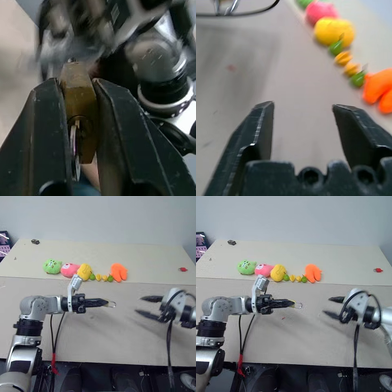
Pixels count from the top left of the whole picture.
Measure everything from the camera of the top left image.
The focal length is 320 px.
The range from the camera to the brass padlock at 78,108 is 91 mm.
Relative to the camera, the spot at pixel 89,95 sits at a depth of 93 mm.
The camera depth at the spot at pixel 59,142 is 68 mm.
From the viewpoint of this photo, the spot at pixel 100,129 is 89 mm away.
As for the spot at pixel 163,155 and the spot at pixel 112,31, the farther away is the spot at pixel 112,31.
